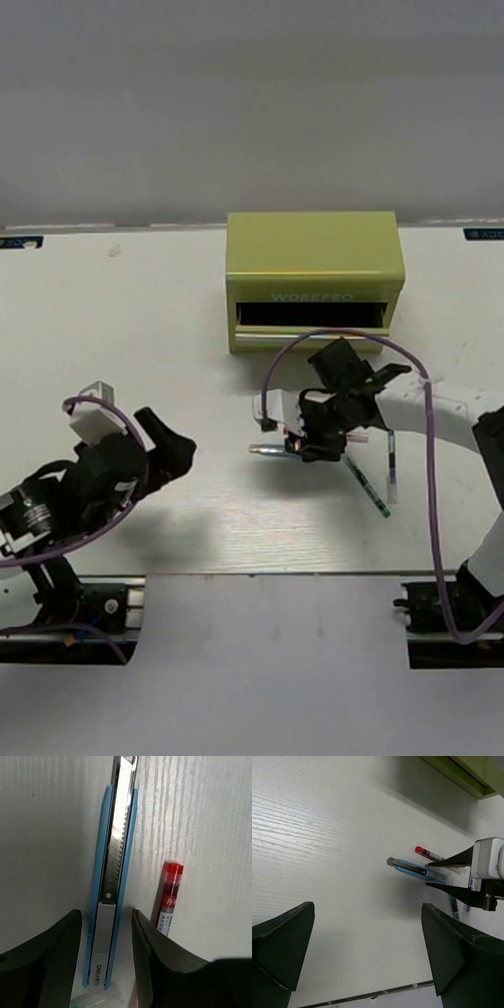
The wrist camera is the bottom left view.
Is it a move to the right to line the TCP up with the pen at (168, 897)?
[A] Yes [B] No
[A] Yes
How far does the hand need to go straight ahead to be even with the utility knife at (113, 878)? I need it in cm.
1.1 cm
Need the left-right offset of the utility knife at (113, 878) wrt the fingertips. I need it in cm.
right by 0.5 cm
